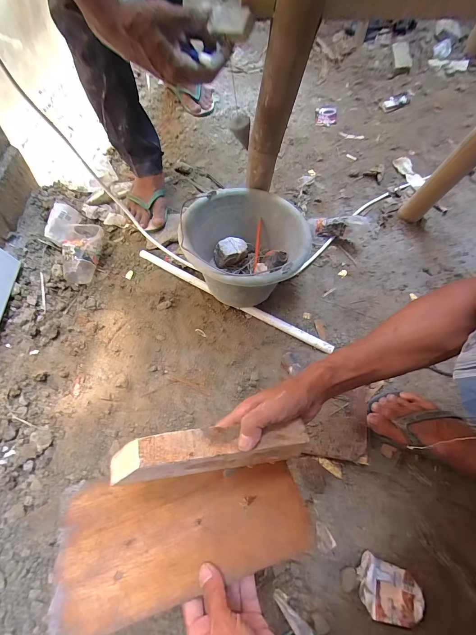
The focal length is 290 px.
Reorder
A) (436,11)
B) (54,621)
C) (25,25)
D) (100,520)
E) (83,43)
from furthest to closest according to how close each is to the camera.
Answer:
1. (25,25)
2. (83,43)
3. (436,11)
4. (100,520)
5. (54,621)

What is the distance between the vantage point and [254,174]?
0.604m

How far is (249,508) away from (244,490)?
0.86 inches

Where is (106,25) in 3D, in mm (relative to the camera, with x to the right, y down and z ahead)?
(-158, -350, 351)

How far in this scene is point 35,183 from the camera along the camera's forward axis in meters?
0.812

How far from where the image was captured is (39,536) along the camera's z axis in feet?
1.522

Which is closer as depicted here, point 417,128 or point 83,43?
point 83,43

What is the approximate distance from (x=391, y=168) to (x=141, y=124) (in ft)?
2.351

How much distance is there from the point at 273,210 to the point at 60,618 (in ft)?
2.262

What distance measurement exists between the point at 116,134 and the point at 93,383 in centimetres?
56.7

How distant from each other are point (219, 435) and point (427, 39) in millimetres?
1760

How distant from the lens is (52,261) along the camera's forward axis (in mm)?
735

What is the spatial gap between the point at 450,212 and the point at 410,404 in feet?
1.888

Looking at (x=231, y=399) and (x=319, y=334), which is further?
(x=319, y=334)

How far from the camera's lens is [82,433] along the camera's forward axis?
560 millimetres

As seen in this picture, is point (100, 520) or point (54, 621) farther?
point (100, 520)

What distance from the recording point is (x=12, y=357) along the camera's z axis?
0.620 metres

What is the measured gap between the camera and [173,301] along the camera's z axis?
69.9 centimetres

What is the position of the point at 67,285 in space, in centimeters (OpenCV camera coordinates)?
(-41.8, -7.8, 71.7)

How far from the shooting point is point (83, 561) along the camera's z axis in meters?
0.333

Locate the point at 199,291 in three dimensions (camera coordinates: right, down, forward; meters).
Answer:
(-0.094, -0.063, 0.713)

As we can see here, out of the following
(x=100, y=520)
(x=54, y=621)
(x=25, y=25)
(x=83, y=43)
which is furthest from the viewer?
(x=25, y=25)

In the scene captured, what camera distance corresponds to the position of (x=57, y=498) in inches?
19.51
